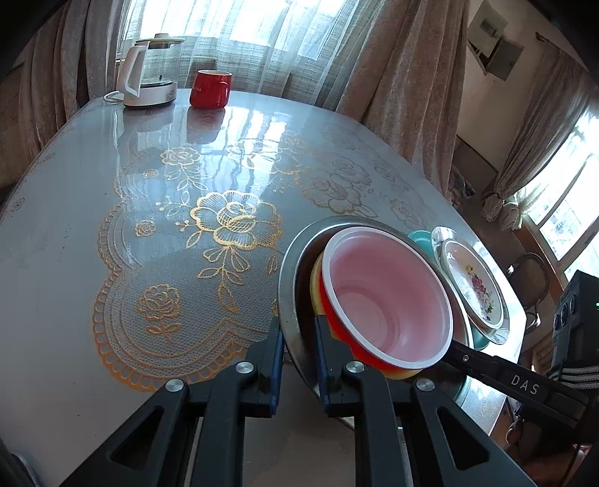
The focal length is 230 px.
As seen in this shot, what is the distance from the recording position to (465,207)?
5.805 feet

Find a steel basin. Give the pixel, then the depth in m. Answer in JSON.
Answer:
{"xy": [296, 255], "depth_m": 0.141}

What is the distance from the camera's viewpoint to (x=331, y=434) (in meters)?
0.125

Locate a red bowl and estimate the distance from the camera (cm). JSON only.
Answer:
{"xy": [389, 300], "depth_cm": 18.6}

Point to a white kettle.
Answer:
[150, 75]

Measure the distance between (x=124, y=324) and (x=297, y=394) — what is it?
130 mm

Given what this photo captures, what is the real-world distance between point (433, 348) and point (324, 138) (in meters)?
0.493

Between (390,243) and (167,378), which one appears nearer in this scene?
(167,378)

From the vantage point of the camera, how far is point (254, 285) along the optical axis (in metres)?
0.181

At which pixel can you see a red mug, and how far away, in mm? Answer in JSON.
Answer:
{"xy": [210, 90], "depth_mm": 355}

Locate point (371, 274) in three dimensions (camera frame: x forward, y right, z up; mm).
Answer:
(187, 62, -12)

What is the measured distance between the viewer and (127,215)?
0.174 m

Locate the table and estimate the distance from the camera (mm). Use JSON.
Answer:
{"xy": [112, 187], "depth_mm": 186}

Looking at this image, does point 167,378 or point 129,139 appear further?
point 129,139

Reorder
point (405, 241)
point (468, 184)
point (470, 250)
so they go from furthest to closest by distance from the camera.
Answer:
point (468, 184)
point (470, 250)
point (405, 241)

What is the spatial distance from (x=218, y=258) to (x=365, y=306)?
130mm

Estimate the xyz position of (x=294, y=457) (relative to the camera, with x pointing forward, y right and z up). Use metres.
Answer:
(0.108, -0.002, -0.127)

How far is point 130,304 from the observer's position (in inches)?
5.18

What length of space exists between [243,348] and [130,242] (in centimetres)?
13.2

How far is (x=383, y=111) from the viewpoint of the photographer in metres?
0.849

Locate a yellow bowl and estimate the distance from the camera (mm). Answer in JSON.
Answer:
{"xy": [316, 289], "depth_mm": 133}

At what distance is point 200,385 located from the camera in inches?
2.75

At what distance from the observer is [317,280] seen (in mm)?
135
